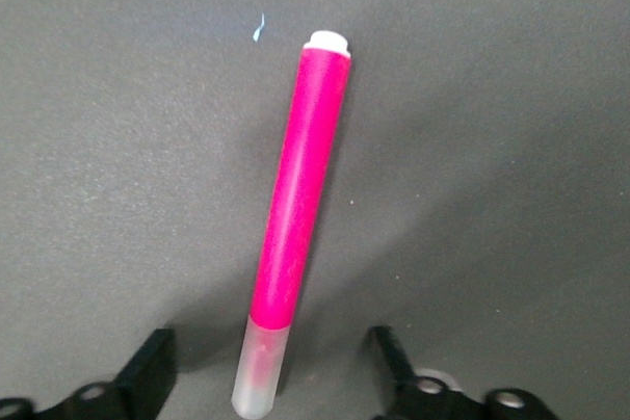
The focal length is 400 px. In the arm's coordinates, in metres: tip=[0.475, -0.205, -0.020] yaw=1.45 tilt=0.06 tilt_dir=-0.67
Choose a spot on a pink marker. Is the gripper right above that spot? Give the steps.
Pink marker: pixel (323, 67)
Going straight down, the gripper lands at: (275, 359)
Gap right in the picture ≈ 0.021 m
Gap up in the picture ≈ 0.110 m
Picture right, in the arm's axes = (cos(yaw), sin(yaw)) = (cos(1.45), sin(1.45)) = (0.121, 0.993)
Picture up, in the arm's axes = (-sin(yaw), cos(yaw)) = (-0.993, 0.121)
Move = gap right × picture right + gap up × picture up = 0.021 × (0.121, 0.993) + 0.110 × (-0.993, 0.121) = (-0.107, 0.034) m
New position = tip + move = (0.475, -0.205) + (-0.107, 0.034) = (0.368, -0.171) m
Length of the move = √((-0.107)² + 0.034²) = 0.112 m
Lined up (within 0.02 m)? 0.112 ≥ 0.02, so no
